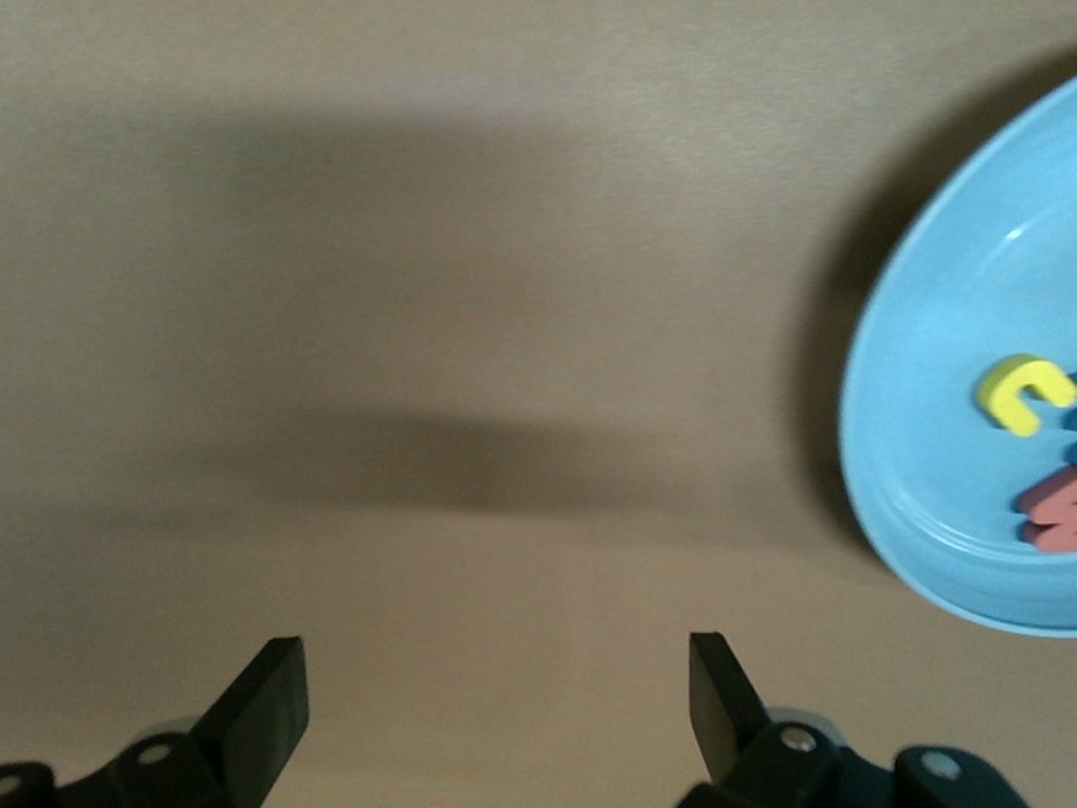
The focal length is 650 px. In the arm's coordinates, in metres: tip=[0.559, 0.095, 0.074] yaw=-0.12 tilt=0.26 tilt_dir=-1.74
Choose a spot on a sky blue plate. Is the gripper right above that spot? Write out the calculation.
Sky blue plate: at (978, 287)
Where the gripper would land: (512, 493)
Offset right in the picture ≈ 0.148 m
Offset up in the picture ≈ 0.075 m
Picture right, in the arm's axes = (cos(yaw), sin(yaw)) = (cos(-0.12), sin(-0.12)) = (0.993, -0.120)
Picture up, in the arm's axes = (-sin(yaw), cos(yaw)) = (0.120, 0.993)
Move = offset right × picture right + offset up × picture up = 0.148 × (0.993, -0.120) + 0.075 × (0.120, 0.993) = (0.156, 0.057) m
Target = tip + move = (0.559, 0.095) + (0.156, 0.057) = (0.715, 0.152) m
Length of the move = √(0.156² + 0.057²) = 0.166 m
Lined up (within 0.02 m)? 0.166 ≥ 0.02, so no
